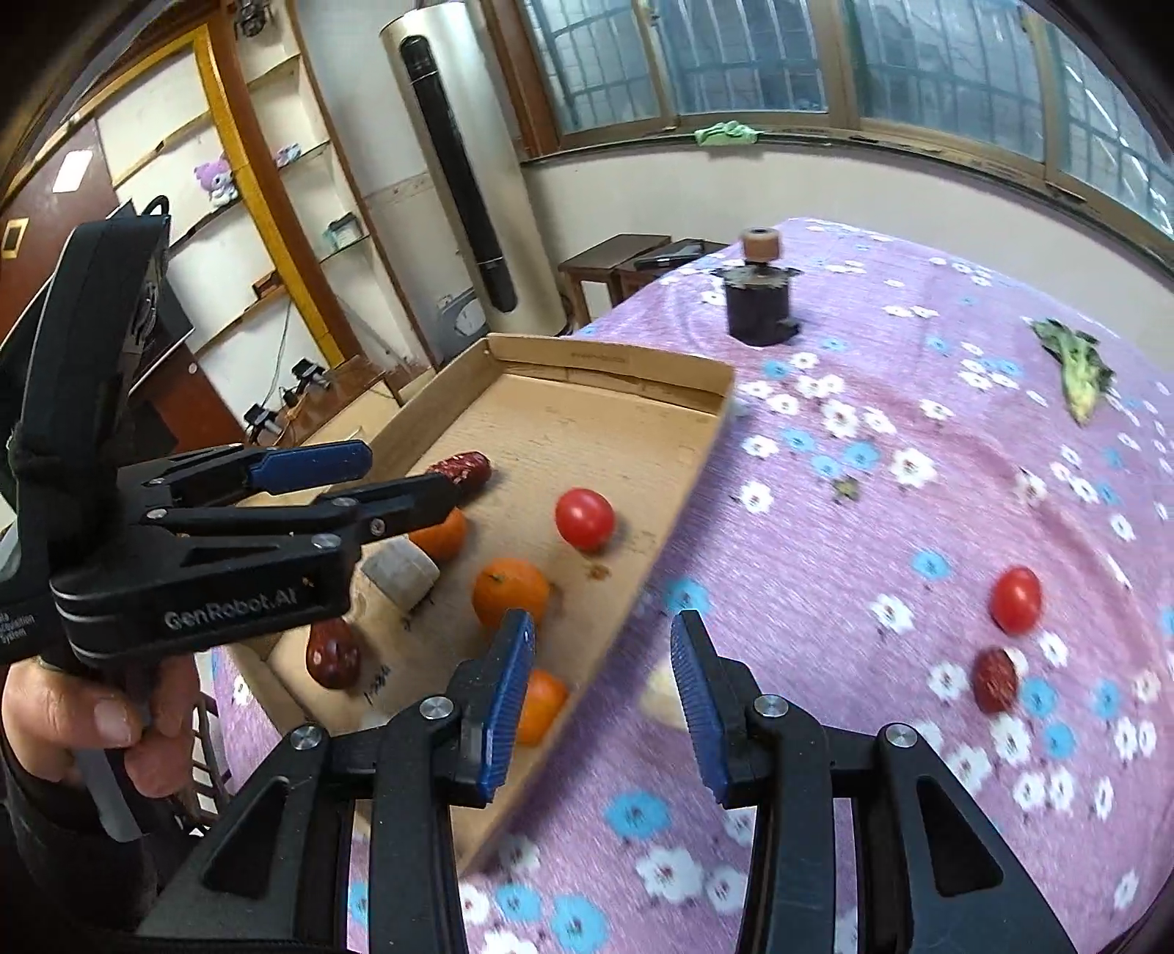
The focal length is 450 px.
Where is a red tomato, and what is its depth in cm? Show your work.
Location: (585, 518)
Edges: (556, 505), (612, 533)
Apparent size = √((612 - 556)² + (533 - 505)²) = 63 px
Physical size ≈ 3.1 cm
Depth = focal length × physical size / apparent size = 450 × 3.1 / 63 = 22.1 cm
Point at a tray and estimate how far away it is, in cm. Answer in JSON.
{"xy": [625, 422], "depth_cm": 29.4}
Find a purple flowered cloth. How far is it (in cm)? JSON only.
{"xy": [919, 385], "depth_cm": 26.7}
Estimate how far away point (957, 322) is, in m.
0.312
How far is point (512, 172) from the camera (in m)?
1.452
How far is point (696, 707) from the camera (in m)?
0.088
